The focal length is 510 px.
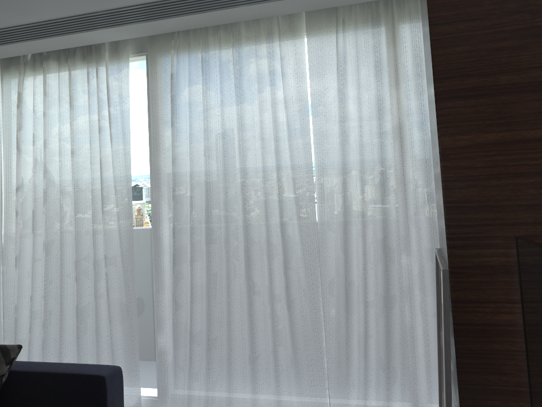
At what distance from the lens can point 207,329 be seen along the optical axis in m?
3.31

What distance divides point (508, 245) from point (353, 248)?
1.80 m

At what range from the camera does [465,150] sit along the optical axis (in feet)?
4.29

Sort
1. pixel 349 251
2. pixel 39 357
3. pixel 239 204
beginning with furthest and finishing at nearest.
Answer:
pixel 39 357 → pixel 239 204 → pixel 349 251

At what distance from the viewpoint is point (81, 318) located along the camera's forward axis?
3628mm

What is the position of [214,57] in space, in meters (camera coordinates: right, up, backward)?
(-0.38, 0.97, -3.31)

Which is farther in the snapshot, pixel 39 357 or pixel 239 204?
pixel 39 357

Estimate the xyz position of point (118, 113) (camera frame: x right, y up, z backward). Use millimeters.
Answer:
(-1086, 638, -3571)

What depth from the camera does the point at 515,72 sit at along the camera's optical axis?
1.27m

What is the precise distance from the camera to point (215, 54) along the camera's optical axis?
10.9ft

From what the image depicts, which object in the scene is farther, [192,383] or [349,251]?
[192,383]

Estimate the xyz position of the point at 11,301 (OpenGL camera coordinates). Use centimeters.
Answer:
(-193, -72, -384)

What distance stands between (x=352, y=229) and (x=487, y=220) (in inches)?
69.9

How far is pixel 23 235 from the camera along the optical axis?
3.76 meters

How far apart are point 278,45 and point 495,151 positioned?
216 cm

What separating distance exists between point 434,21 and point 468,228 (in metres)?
0.55

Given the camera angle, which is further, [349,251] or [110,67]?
[110,67]

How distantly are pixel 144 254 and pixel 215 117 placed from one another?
1.11m

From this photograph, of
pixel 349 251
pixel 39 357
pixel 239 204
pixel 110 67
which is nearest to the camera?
pixel 349 251

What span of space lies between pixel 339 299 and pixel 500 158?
1968 millimetres

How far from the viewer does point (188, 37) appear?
3.34 metres

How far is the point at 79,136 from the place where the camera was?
3.62 metres

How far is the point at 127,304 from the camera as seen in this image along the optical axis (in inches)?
140
